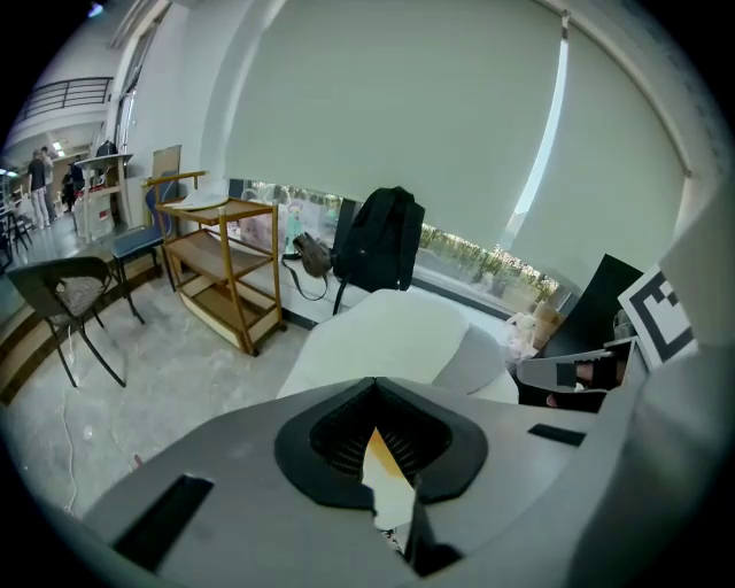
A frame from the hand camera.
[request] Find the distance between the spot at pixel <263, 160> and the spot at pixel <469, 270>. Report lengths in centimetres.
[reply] It comes to 142.9 centimetres.
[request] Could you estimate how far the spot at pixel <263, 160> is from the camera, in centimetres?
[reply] Estimated at 74.2 centimetres.
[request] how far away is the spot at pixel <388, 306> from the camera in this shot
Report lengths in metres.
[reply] Maybe 0.637 metres.
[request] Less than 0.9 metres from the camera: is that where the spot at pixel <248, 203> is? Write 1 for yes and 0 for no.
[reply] 1
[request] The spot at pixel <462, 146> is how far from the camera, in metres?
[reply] 0.580 metres.
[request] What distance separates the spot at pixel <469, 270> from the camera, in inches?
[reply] It's about 41.8 inches away.
